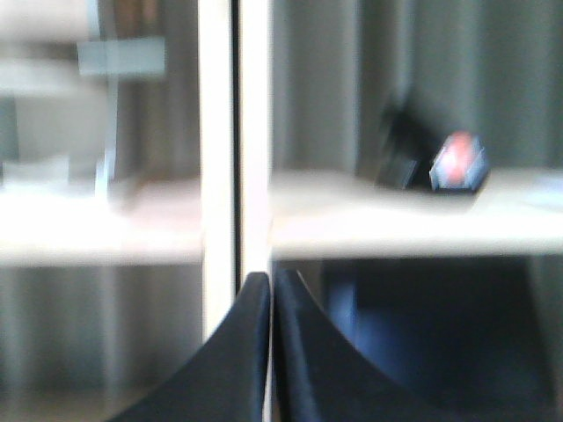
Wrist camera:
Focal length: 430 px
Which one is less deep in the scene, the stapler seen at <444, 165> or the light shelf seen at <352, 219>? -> light shelf
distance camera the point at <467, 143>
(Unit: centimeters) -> 37.1
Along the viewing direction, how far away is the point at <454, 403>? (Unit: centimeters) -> 58.2
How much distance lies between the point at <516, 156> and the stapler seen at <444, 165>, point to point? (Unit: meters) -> 0.412
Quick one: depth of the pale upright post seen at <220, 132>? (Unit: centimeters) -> 27.5
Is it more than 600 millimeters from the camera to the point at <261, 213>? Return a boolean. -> False
